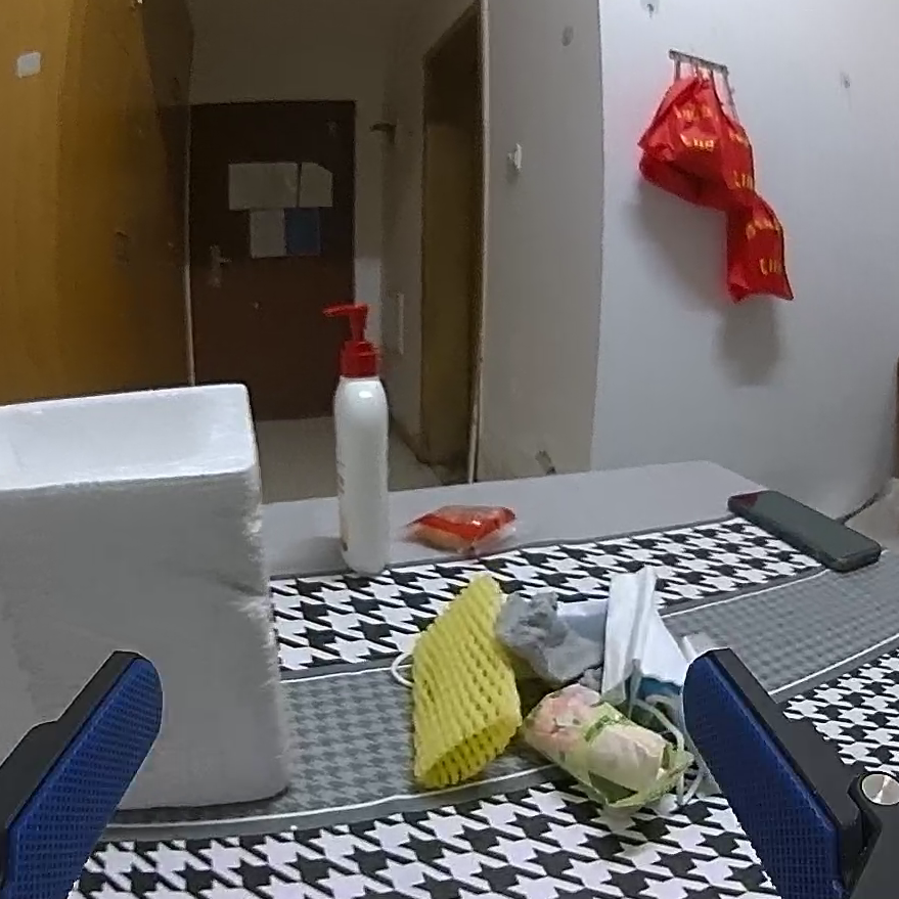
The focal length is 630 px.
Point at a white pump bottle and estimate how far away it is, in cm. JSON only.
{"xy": [361, 465], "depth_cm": 44.8}
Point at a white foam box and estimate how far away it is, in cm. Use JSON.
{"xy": [64, 593], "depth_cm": 19.8}
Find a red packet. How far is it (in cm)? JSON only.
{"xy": [463, 527], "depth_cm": 50.9}
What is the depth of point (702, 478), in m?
0.682
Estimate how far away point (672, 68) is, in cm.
128.3
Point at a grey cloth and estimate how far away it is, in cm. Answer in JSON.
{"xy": [545, 631], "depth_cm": 28.3}
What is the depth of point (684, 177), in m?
1.311
